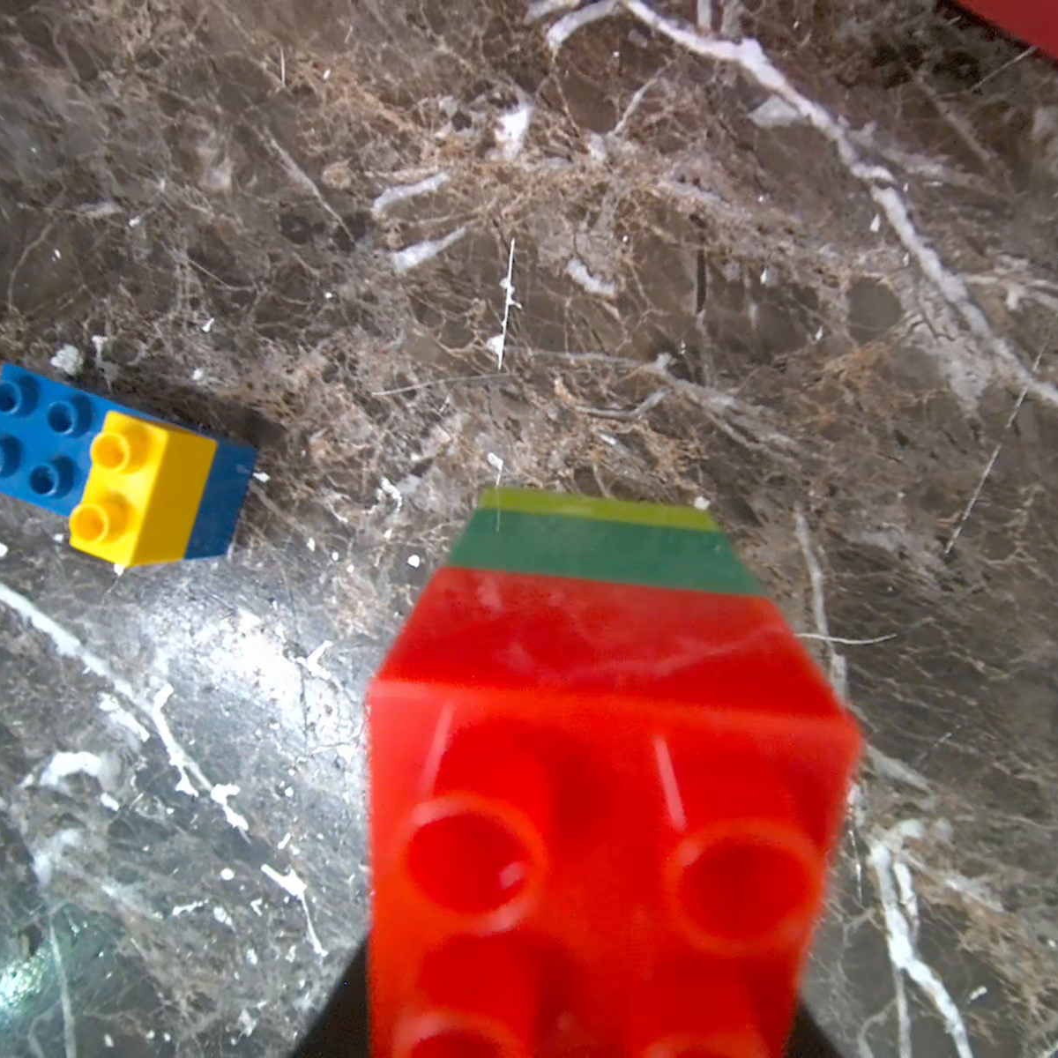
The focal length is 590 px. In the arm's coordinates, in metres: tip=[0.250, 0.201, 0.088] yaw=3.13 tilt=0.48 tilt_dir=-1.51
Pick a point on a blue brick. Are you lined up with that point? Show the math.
Blue brick: at (28, 439)
Spot straight below the gripper: (572, 715)
Offset right in the picture ≈ -0.148 m
Offset up in the picture ≈ 0.072 m
Picture right, in the arm's axes = (cos(yaw), sin(yaw)) = (cos(3.13), sin(3.13)) = (-1.000, 0.012)
Picture up, in the arm's axes = (-sin(yaw), cos(yaw)) = (-0.012, -1.000)
Move = offset right · picture right + offset up · picture up = -0.148 · (-1.000, 0.012) + 0.072 · (-0.012, -1.000) = (0.147, -0.074) m
Target = tip + move = (0.250, 0.201) + (0.147, -0.074) = (0.397, 0.127) m
Length of the move = √(0.147² + (-0.074)²) = 0.165 m
Lined up (within 0.02 m)? 0.165 ≥ 0.02, so no
